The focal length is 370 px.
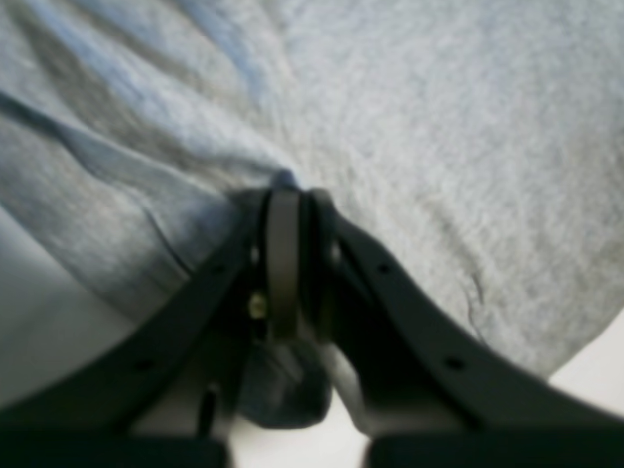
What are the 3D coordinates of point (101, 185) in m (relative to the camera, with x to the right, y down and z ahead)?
(-0.055, -0.013, 0.094)

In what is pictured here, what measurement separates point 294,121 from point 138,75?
4.9 cm

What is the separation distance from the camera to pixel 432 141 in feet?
0.504

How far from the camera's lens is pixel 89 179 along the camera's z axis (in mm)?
93

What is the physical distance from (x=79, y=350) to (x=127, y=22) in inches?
3.89

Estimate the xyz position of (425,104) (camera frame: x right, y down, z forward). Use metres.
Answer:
(0.046, -0.053, 0.150)

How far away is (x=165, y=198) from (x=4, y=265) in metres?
0.051

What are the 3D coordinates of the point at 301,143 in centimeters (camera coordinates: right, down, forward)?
(-0.4, -3.1, 12.7)

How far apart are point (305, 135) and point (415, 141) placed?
0.163 ft

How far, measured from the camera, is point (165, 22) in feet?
0.348

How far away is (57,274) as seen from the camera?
0.106 metres

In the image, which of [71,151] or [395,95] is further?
[395,95]

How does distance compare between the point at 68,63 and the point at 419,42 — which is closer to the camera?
the point at 68,63

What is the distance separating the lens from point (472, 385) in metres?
0.054

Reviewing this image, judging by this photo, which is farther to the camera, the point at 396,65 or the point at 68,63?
the point at 396,65

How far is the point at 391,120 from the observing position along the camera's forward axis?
0.470ft

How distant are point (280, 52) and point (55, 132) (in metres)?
0.072

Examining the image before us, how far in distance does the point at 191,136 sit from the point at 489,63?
0.136 m

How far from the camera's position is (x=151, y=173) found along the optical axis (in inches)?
3.88

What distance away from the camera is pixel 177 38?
0.352 feet

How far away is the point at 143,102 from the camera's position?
4.02 inches
